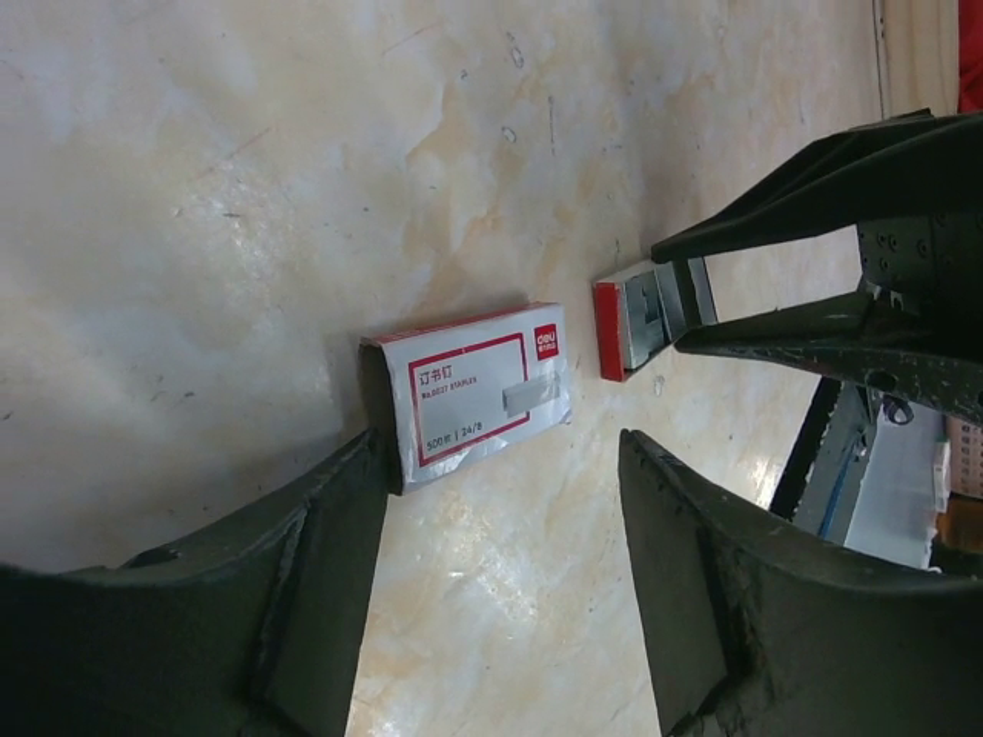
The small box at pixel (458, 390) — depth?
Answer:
0.156 m
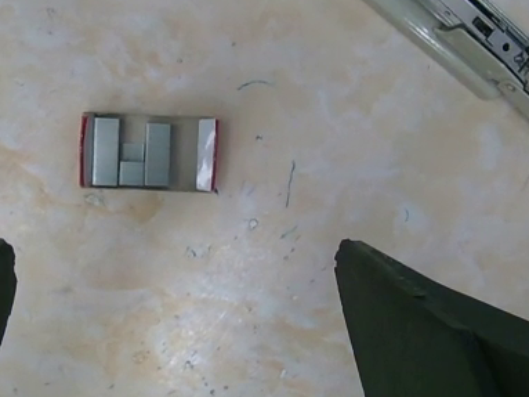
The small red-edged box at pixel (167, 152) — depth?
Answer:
0.271 m
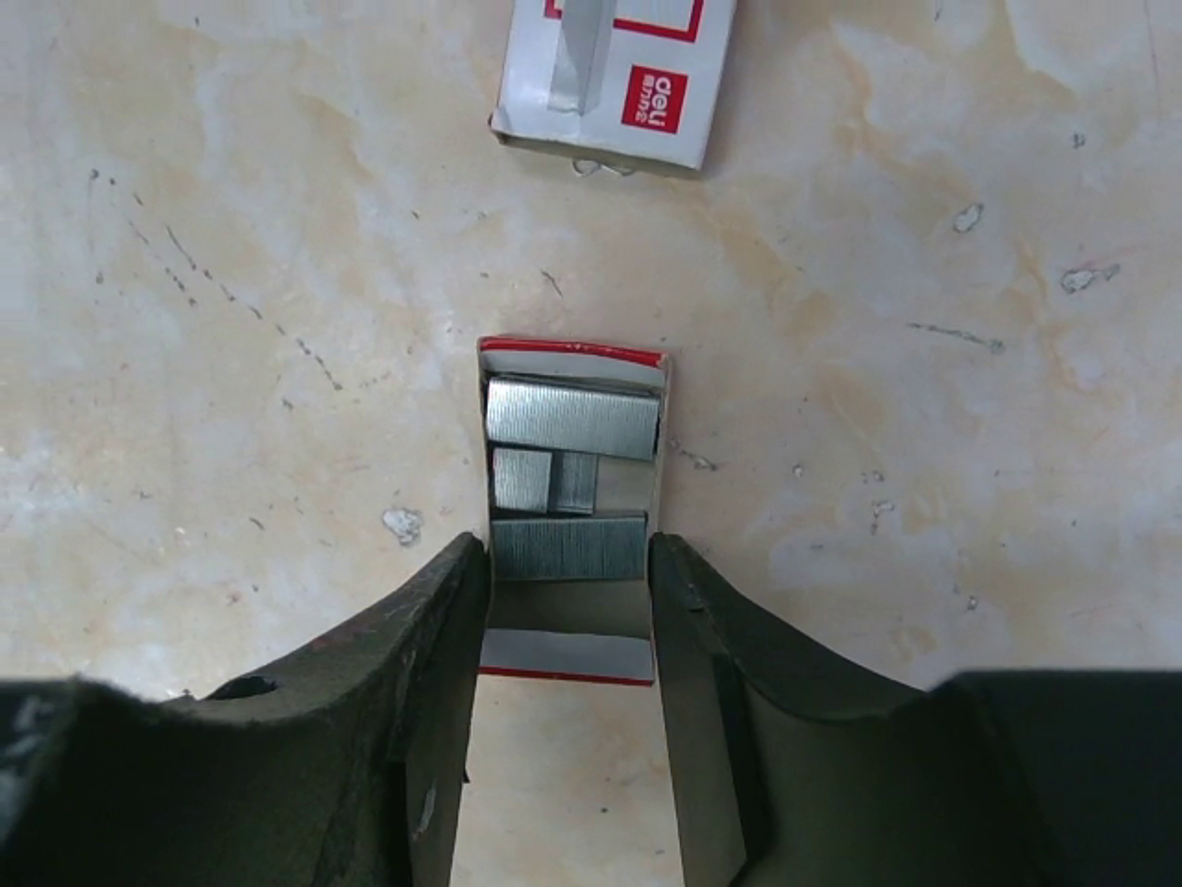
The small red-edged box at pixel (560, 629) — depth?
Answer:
0.146 m
